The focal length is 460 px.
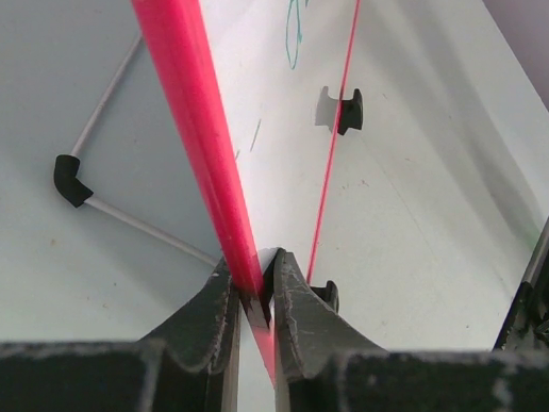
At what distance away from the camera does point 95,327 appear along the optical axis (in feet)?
0.682

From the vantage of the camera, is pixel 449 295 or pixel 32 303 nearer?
pixel 32 303

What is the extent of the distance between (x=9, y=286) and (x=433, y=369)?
20.3 cm

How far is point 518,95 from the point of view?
625 mm

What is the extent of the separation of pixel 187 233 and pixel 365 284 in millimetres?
140

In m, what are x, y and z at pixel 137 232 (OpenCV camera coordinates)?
(-0.071, 0.014, 0.235)

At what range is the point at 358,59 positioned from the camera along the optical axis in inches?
16.22

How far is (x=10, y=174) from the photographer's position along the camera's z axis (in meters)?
0.206

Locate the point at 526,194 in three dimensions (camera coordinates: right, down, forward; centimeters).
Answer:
(29.4, -1.4, 54.0)

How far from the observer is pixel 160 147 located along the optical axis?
259 millimetres

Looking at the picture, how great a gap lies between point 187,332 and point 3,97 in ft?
0.630

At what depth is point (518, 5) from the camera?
2.189 feet

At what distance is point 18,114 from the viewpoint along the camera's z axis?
0.712ft

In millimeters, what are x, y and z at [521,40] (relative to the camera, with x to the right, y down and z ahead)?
(369, -247, 687)

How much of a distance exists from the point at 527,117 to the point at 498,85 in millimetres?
68

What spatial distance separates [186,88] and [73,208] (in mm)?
177

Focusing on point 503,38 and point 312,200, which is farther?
point 503,38

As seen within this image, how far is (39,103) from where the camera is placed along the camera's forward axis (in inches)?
8.88

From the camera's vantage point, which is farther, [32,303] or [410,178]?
[410,178]

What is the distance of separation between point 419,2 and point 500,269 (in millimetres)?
311

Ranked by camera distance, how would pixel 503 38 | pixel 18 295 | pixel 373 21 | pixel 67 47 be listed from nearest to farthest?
pixel 18 295 → pixel 67 47 → pixel 373 21 → pixel 503 38

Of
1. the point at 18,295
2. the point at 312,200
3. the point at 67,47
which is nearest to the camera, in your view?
the point at 18,295

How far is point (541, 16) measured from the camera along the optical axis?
0.658 metres
